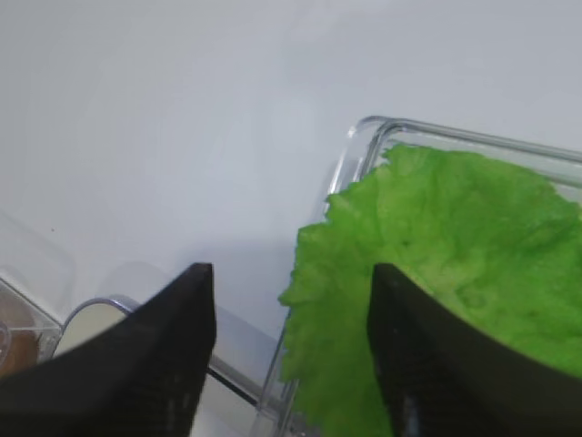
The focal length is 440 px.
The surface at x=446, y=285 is 4.6 cm above the table.
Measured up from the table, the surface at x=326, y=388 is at 7.0 cm.
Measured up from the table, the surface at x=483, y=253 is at 4.5 cm.
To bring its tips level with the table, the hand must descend 10.4 cm.
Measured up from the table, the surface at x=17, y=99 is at 0.0 cm.
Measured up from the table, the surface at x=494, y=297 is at 4.0 cm.
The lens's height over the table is 21.9 cm.
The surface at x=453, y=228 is 5.2 cm above the table.
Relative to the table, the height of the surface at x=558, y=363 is 3.6 cm.
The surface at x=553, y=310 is 3.7 cm above the table.
